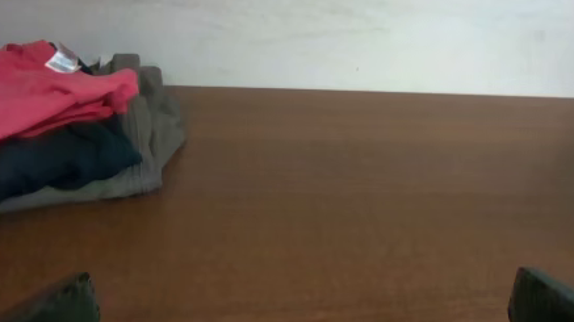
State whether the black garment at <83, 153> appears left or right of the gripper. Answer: Left.
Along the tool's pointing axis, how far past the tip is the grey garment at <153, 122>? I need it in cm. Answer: 34.5cm.
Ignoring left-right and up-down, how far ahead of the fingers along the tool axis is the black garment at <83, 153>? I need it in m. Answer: 0.240m.
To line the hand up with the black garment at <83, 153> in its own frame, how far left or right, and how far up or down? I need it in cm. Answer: 18.5cm to the left and 9.1cm down.
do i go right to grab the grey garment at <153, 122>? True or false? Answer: False.
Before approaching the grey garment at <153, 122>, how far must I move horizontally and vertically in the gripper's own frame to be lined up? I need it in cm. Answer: 16.4cm to the left and 10.9cm down.
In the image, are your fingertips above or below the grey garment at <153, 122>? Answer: Below.
